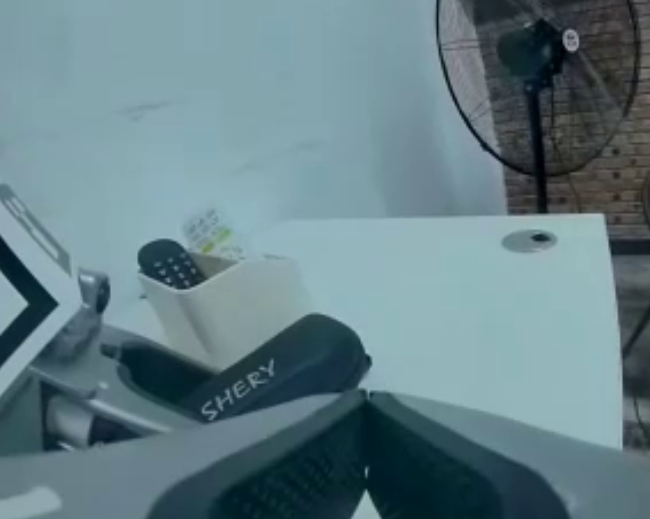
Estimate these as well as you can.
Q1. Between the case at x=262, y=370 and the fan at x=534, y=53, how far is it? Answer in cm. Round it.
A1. Looks like 104cm.

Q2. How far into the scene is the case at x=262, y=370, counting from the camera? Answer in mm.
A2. 187mm.

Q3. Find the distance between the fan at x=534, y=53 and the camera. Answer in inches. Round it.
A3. About 30in.

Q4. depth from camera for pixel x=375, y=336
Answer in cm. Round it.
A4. Depth: 31cm.

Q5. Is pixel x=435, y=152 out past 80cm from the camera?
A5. Yep.

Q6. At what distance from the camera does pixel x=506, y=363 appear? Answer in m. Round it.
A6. It's roughly 0.23m from the lens.

